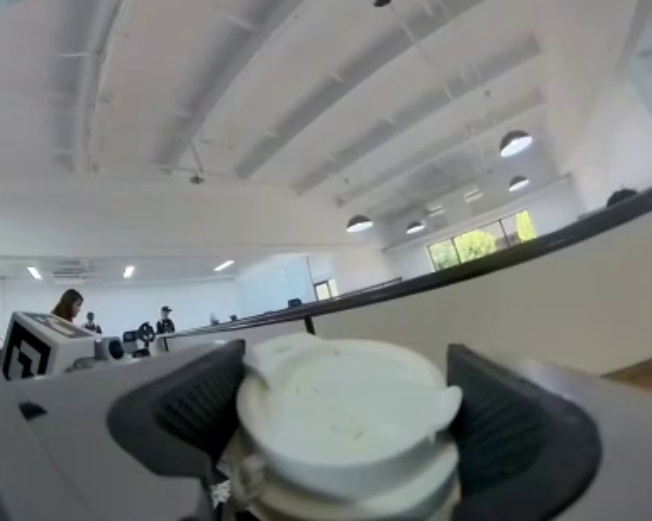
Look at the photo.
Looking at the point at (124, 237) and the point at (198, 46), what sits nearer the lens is the point at (198, 46).
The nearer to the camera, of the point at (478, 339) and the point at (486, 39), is the point at (478, 339).
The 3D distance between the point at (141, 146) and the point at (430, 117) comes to 15.0 feet.
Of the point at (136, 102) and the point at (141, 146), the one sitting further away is the point at (141, 146).
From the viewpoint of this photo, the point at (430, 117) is 12.1 feet away.
